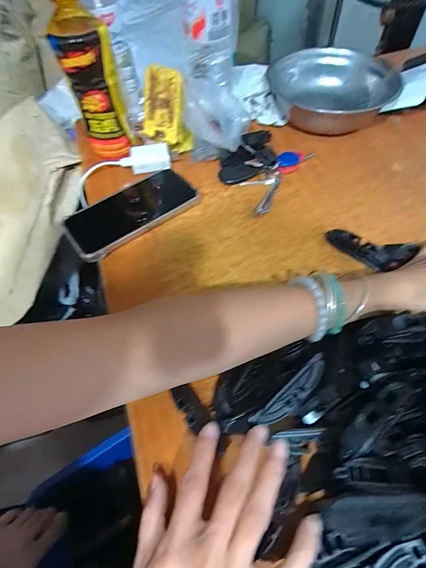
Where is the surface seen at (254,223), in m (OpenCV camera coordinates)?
(0.053, -0.076, 0.385)

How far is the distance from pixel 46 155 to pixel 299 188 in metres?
0.469

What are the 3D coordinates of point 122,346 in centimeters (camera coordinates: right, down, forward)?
(-5.6, 3.9, 18.8)

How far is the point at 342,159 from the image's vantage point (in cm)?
44.5

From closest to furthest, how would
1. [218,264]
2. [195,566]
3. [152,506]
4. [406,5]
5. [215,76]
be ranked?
1. [195,566]
2. [152,506]
3. [218,264]
4. [215,76]
5. [406,5]

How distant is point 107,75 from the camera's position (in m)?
0.388

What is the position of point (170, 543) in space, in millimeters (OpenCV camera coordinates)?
(-25, 156, 175)

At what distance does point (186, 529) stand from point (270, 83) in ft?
1.884

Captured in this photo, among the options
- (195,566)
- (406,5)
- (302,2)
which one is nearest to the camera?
(195,566)

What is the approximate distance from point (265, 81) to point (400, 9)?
1.105 ft

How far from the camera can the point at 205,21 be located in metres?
0.412

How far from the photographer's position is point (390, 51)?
2.111 ft

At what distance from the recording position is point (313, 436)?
0.754ft

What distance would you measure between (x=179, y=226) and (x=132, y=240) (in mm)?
63

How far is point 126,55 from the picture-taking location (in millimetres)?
458

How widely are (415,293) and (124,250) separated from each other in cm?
30.8

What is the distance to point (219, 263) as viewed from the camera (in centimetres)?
35.6

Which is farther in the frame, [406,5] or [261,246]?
[406,5]

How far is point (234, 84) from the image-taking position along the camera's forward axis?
1.700 ft

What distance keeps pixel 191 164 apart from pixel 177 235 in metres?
0.145

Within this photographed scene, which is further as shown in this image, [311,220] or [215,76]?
[215,76]

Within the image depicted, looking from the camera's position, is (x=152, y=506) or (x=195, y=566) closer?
(x=195, y=566)

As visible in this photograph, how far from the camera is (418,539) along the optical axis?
6.83 inches
